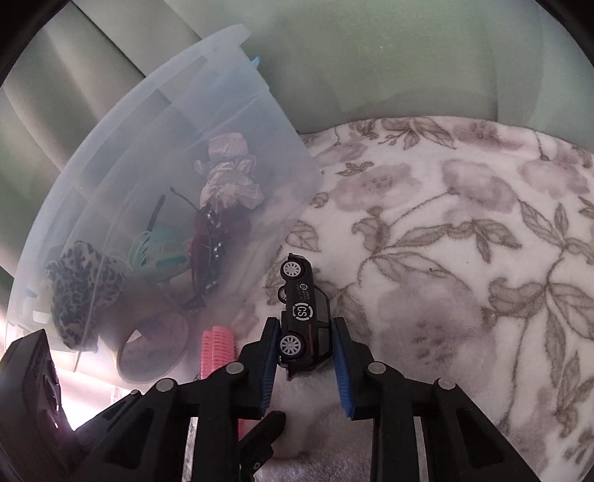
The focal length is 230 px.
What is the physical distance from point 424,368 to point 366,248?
0.276ft

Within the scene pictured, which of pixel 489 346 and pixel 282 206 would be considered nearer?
pixel 489 346

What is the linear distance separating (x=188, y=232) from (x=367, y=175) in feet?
0.49

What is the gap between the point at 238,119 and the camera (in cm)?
14.1

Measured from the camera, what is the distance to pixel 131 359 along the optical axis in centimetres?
12.0

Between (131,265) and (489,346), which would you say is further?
(131,265)

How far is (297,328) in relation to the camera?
105mm

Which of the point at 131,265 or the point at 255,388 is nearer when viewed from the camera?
the point at 255,388

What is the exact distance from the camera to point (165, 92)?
0.09 metres

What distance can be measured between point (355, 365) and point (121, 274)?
0.443ft

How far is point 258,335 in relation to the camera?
154 mm

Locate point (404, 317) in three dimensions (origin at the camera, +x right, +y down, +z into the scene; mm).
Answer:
(56, 39, 108)

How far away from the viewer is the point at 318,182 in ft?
0.70

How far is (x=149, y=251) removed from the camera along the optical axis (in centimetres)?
12.1

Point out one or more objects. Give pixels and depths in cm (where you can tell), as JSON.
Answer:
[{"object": "dark beaded hair clip", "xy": [207, 241], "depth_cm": 15.1}, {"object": "round flat disc", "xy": [154, 355], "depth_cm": 13.3}, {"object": "black toy car", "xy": [304, 317], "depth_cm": 11.0}, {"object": "floral blanket", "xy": [470, 260], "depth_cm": 10.3}, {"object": "clear plastic container", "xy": [237, 120]}]

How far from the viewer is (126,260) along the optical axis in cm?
11.1

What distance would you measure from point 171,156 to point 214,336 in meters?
0.12

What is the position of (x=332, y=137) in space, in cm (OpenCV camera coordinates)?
(4.2, -12.9, 26.6)
